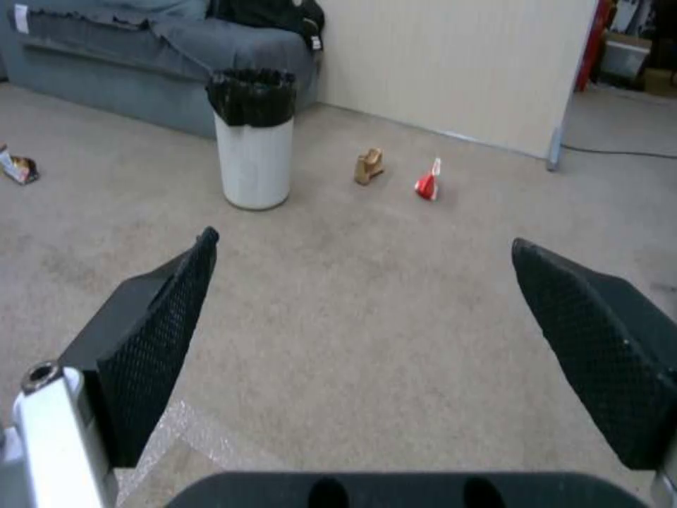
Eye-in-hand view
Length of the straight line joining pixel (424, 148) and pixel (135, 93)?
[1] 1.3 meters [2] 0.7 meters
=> 1
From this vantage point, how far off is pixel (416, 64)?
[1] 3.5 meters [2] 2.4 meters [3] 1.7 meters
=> 3
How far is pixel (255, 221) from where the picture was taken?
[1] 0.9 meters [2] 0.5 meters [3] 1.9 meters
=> 1
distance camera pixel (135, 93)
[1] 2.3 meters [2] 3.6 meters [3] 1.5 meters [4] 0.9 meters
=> 3
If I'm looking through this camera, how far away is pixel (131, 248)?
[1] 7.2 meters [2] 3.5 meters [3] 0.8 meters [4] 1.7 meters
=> 3
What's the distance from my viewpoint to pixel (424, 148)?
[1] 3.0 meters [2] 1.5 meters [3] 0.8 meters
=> 2
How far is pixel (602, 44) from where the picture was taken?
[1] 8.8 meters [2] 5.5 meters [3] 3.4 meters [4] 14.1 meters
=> 3
